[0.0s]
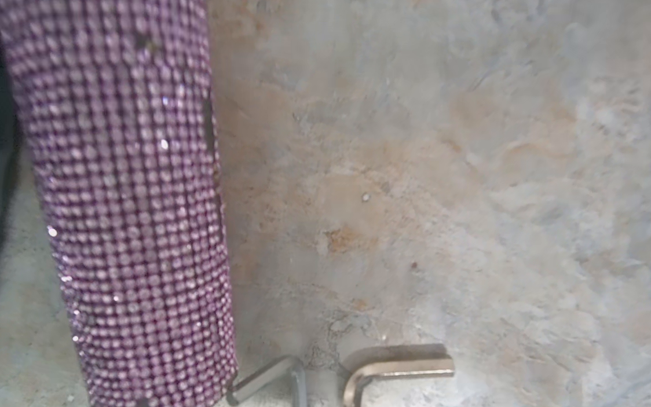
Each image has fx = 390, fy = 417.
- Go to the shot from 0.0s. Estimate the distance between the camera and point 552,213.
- Its depth is about 4.2 inches.
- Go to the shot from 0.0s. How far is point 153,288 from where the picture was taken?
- Somewhere near 2.8 inches.
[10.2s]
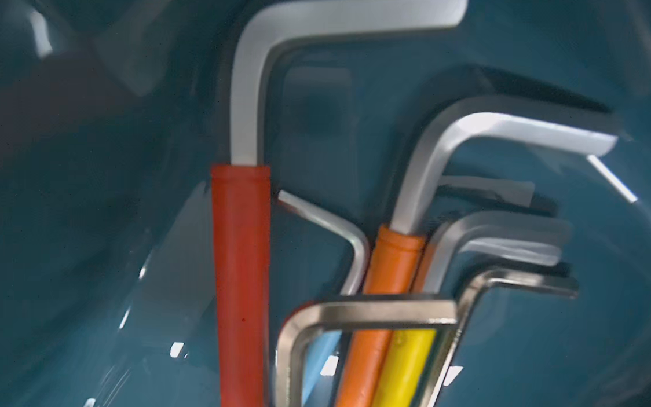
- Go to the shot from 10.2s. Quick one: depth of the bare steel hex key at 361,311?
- 3.3 inches or so.
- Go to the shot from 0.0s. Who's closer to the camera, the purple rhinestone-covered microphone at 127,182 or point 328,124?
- It's the purple rhinestone-covered microphone at 127,182.
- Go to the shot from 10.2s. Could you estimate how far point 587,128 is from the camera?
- Point 587,128 sits about 3.6 inches away.
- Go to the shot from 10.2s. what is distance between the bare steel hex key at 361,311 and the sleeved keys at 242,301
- roughly 1.2 inches
